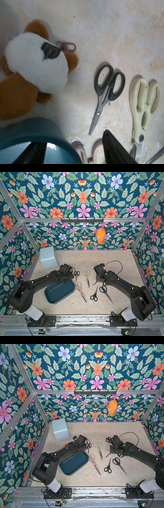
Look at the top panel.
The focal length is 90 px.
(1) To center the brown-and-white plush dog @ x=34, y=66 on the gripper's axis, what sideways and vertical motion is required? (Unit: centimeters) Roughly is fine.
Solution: left 4, up 6
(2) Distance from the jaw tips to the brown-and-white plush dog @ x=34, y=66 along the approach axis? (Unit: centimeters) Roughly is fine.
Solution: 3
